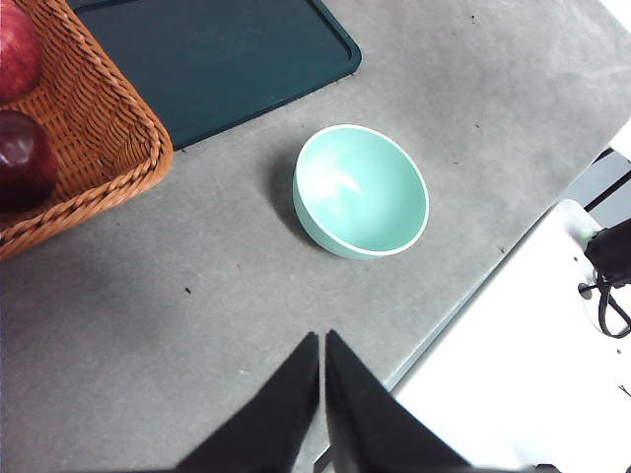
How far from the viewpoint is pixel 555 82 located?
0.644 meters

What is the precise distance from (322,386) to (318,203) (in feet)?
0.687

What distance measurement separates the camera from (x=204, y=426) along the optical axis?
1.005 feet

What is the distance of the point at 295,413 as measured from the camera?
81mm

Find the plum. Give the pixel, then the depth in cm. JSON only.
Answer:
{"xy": [25, 159], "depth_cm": 27.1}

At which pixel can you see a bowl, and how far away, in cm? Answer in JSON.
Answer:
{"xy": [360, 192], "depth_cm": 43.2}

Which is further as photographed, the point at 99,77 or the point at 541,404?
the point at 541,404

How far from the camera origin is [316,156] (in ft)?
1.345

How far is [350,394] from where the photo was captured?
0.087m

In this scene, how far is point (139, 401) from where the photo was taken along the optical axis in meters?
0.298

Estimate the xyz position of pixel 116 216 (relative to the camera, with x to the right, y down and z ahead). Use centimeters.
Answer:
(-15.5, -1.6, 33.9)

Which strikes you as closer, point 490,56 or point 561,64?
point 490,56

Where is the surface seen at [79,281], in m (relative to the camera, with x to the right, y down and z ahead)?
(-0.169, 0.031, 0.312)

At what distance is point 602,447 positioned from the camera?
418 millimetres

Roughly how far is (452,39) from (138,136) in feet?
1.477

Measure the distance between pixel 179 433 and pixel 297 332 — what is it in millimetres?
108

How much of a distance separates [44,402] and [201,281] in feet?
0.406

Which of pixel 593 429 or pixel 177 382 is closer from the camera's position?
pixel 177 382

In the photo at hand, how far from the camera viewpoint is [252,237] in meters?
0.374
